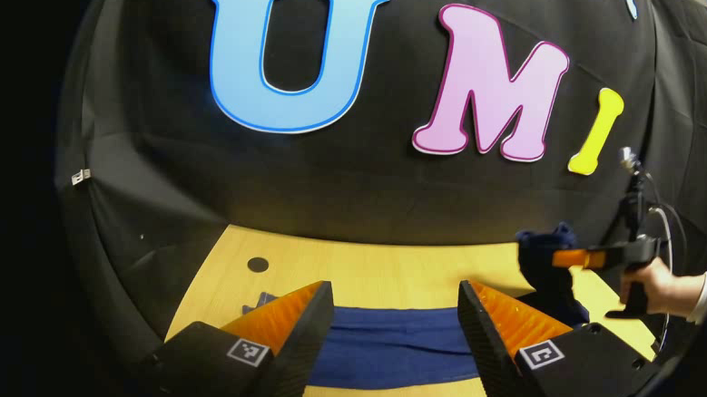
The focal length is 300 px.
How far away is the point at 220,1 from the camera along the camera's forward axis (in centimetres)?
33.4

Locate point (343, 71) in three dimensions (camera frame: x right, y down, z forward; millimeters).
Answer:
(-21, -224, 414)

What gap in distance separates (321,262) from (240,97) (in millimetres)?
428

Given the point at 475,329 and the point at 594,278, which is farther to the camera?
the point at 594,278

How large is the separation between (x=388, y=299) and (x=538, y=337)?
52.3cm

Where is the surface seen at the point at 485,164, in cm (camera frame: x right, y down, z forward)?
(27.6, -7.7, 56.2)

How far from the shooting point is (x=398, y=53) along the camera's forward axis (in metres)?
0.408

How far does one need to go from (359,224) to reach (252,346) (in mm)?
568

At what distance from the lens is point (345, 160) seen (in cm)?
54.0

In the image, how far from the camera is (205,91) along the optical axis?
437 mm

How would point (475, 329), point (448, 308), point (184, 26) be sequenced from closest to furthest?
point (475, 329), point (184, 26), point (448, 308)

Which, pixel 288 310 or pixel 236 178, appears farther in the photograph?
pixel 236 178

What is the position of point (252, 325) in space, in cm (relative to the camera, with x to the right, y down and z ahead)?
(-4.2, 5.9, 10.2)

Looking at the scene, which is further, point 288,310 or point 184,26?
point 184,26

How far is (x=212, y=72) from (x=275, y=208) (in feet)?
1.102

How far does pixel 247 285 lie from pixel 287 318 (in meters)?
0.508

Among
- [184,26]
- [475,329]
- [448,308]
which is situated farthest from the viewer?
[448,308]

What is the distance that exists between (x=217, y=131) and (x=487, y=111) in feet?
1.674

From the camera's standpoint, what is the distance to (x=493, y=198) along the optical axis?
613 mm

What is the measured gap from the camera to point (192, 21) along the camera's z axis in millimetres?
355

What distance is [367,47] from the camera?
391 millimetres

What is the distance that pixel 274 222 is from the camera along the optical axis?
25.13 inches

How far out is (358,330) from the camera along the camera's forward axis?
1.581 feet
